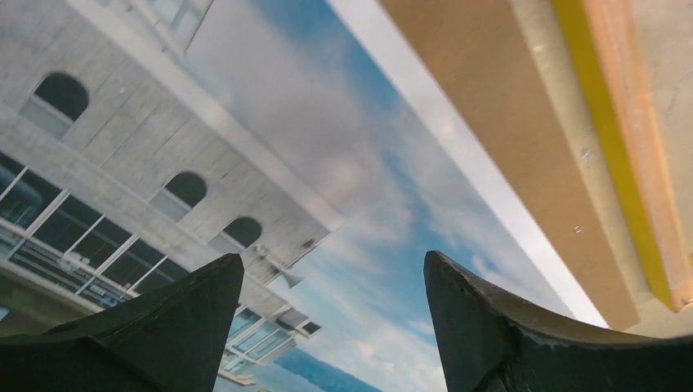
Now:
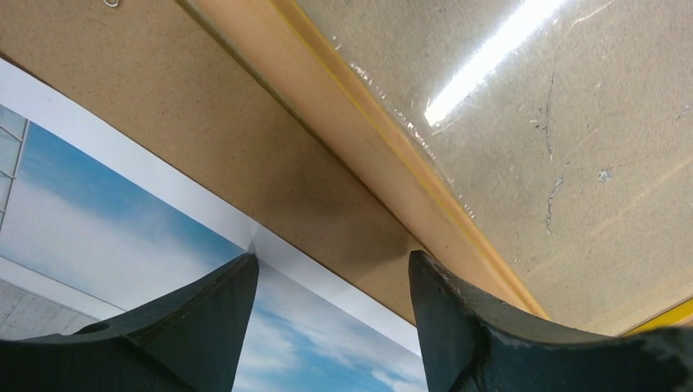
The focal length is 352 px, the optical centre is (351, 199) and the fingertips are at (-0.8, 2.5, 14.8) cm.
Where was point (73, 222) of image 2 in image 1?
[261, 38]
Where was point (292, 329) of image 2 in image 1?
[417, 196]
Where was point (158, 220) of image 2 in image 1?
[338, 47]
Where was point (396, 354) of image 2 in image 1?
[501, 240]
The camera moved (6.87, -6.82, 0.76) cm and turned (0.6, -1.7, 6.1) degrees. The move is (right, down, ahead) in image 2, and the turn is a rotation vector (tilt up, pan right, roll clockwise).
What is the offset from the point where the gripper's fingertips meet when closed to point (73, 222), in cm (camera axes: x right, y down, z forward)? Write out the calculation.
In image 1: (261, 38)
Lens distortion: small
Without the rotation = (261, 38) rotated by (-0.6, 1.7, -6.1) degrees = (256, 53)
Parallax in x = 256 - 73 = 183 px
Pixels from centre = 256 - 351 = -95 px
Depth = (focal length * move right - pixels from centre * move ahead) / parallax = (352 * 6.87 - (-95) * 0.76) / 183 = (2418.24 - (-72.2)) / 183 = 2490.44 / 183 = 13.6 cm
Right of the camera ~ -10.9 cm
Down from the camera ~ 0.9 cm
From the fingertips = (right, down, depth) - fingertips = (-10.9, 0.9, 13.6) - (-0.8, 2.5, 14.8) = (-10.1, -1.6, -1.2) cm
Between the fingers? no
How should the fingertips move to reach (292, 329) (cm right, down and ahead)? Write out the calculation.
In image 1: (417, 196)
Lens distortion: small
Without the rotation = (417, 196) rotated by (-0.6, 1.7, -6.1) degrees = (427, 192)
Parallax in y = 192 - 329 = -137 px
Pixels from centre = 192 - 199 = -7 px
Depth = (focal length * move down - pixels from centre * move ahead) / parallax = (352 * (-6.82) - (-7) * 0.76) / (-137) = (-2400.64 - (-5.32)) / (-137) = -2395.32 / (-137) = 17.5 cm
Right of the camera = (x - centre x) * depth / focal length = (292 - 351) * 17.5 / 352 = -2.9 cm
Down from the camera = (y - centre y) * depth / focal length = (329 - 199) * 17.5 / 352 = 6.5 cm
From the fingertips = (right, down, depth) - fingertips = (-2.9, 6.5, 17.5) - (-0.8, 2.5, 14.8) = (-2.1, 4.0, 2.7) cm
Between the fingers? no
